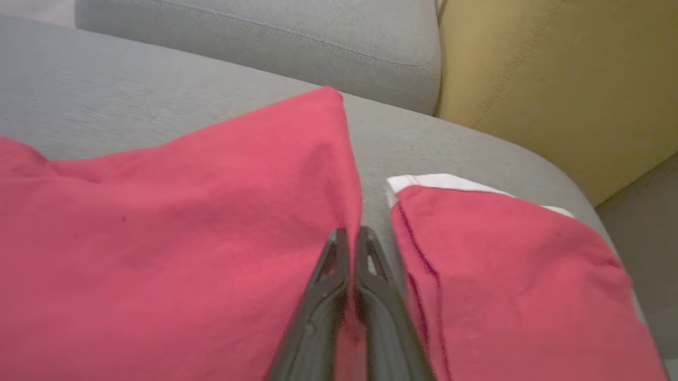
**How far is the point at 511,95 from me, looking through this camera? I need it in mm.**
I'd estimate 375mm.

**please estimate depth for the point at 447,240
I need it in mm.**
It's 165mm away.

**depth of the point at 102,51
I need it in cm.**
That's 27.7cm.

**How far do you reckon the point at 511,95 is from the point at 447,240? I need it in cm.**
Best guess: 29.9cm.

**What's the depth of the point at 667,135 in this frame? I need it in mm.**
Roughly 360mm from the viewpoint.

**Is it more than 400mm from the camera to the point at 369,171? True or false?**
false

